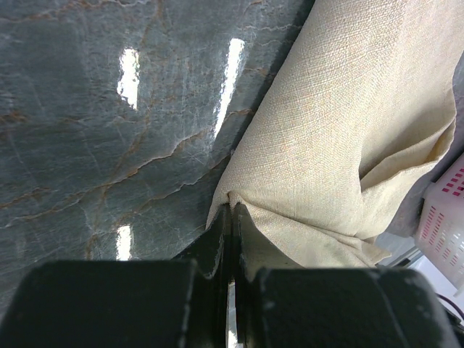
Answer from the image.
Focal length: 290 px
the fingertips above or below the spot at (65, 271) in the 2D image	above
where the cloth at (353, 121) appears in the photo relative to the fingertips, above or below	above
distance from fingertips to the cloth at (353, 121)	9.0 centimetres
